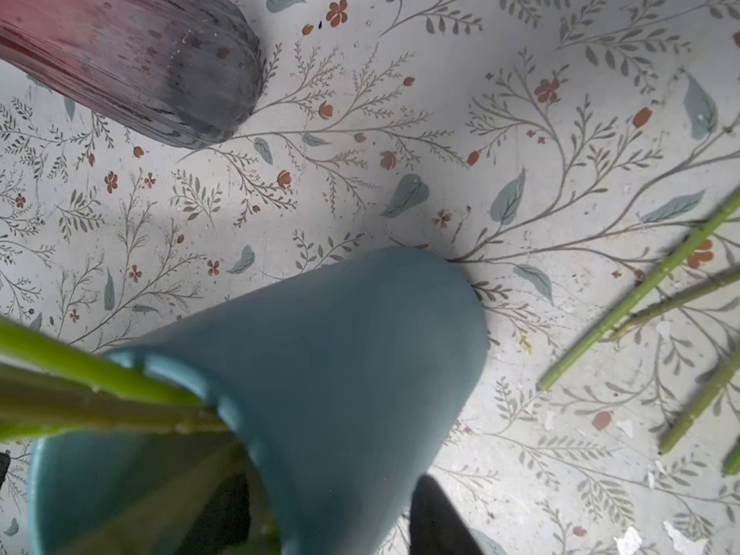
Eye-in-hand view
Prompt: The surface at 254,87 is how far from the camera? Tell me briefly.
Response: The camera sees the surface at 254,87 at a depth of 29.5 centimeters.

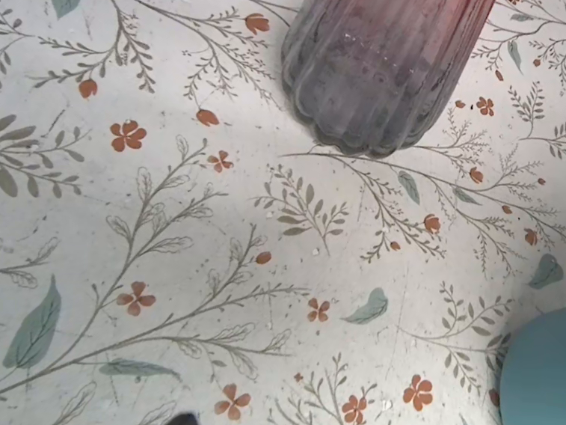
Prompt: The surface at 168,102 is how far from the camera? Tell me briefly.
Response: The camera sees the surface at 168,102 at a depth of 30.5 centimeters.

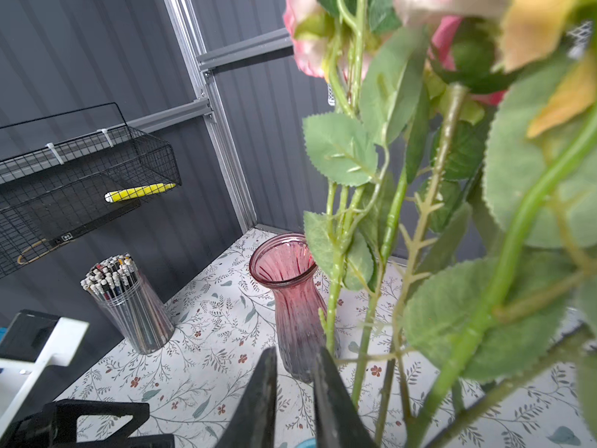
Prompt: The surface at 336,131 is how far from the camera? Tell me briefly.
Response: The camera sees the surface at 336,131 at a depth of 11.9 centimeters.

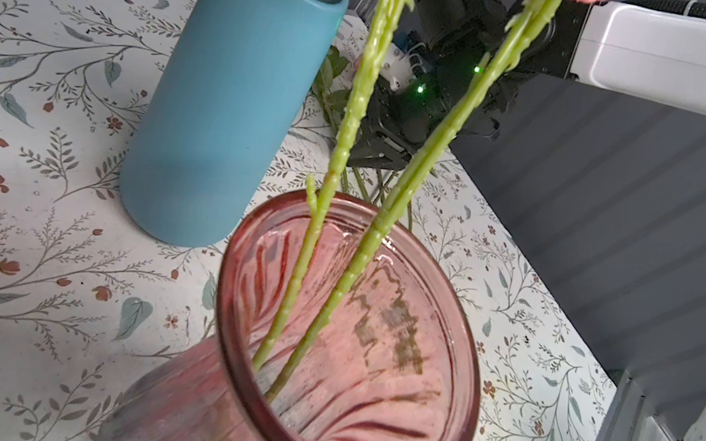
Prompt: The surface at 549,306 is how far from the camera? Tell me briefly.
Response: The camera sees the surface at 549,306 at a depth of 65.5 centimeters.

